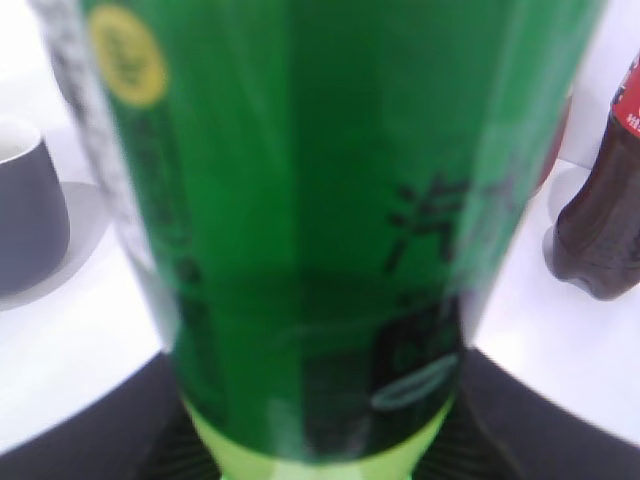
Operator: Need depth of the spot at [493, 433] from the camera. [mm] Just the number.
Robot: 63
Operator: Need depth of the spot at [155, 450] from the camera. [mm] Just the number.
Robot: 61
Operator: Need depth of the spot at [396, 442] from the camera. [mm] Just the number.
Robot: 77
Operator: Need depth of the spot at [458, 417] from the camera. [mm] Just the number.
Robot: 70
Operator: Need depth of the spot at [156, 378] from the camera. [mm] Just the number.
Robot: 80
Operator: Need depth of the spot at [518, 396] from the camera. [mm] Just the number.
Robot: 74
